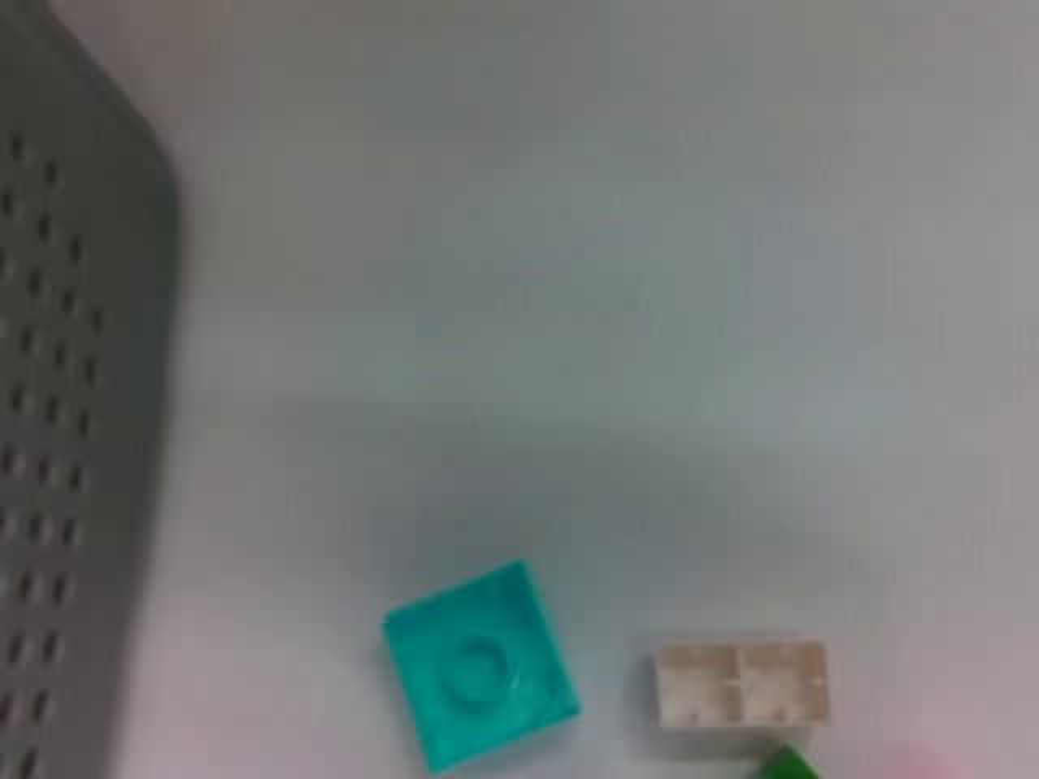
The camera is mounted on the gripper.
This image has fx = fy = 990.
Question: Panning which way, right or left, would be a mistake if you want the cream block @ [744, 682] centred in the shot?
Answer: left

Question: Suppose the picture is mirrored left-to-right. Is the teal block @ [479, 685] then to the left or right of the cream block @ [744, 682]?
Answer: right

